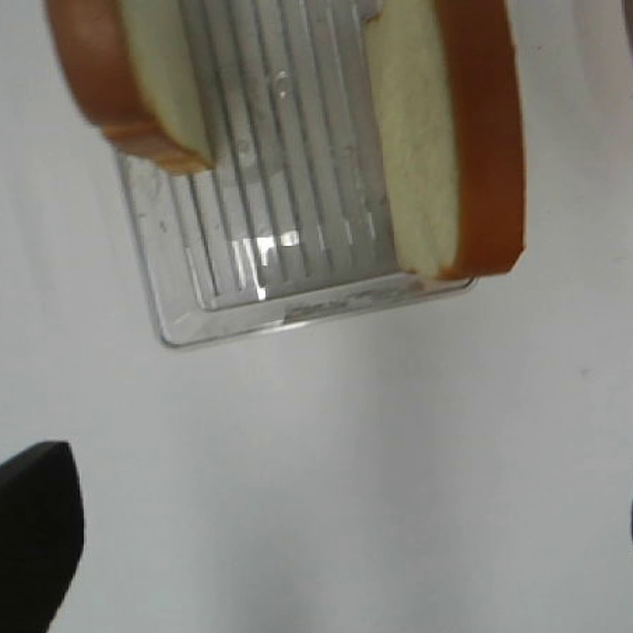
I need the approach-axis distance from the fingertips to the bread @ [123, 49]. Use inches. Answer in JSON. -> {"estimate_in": 4.2}
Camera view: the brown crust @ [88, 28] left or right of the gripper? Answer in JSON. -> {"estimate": "left"}
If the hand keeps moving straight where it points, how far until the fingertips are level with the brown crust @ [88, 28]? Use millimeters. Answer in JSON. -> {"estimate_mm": 100}
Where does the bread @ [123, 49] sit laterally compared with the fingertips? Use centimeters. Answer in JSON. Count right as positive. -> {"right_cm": -6.4}
